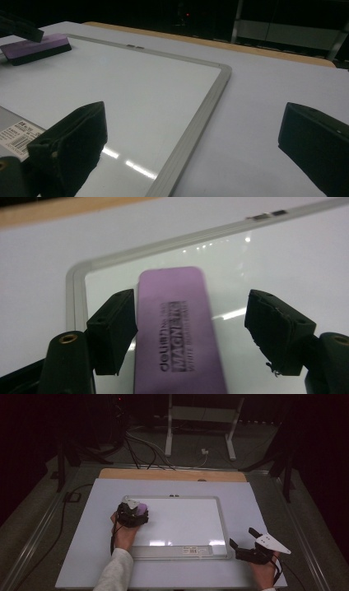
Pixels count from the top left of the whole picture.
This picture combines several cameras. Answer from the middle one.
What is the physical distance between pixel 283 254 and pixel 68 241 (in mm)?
250

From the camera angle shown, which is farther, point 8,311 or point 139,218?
point 139,218

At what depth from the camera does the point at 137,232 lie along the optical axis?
226 millimetres

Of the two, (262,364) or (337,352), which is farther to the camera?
(262,364)

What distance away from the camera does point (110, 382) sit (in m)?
0.124

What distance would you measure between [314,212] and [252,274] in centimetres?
13.4

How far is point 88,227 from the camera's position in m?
0.237

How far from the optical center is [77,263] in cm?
20.1

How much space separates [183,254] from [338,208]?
20.8 cm

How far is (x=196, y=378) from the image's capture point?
0.300ft

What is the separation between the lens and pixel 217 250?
0.189 m

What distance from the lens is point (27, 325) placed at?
0.160m

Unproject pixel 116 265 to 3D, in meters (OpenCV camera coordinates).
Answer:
(-0.059, -0.031, 0.183)

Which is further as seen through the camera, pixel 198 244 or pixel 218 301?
pixel 198 244

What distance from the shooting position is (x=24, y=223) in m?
0.280

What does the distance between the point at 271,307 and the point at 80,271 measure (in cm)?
17.3

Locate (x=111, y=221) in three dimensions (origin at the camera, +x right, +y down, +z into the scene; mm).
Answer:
(-86, -102, 243)

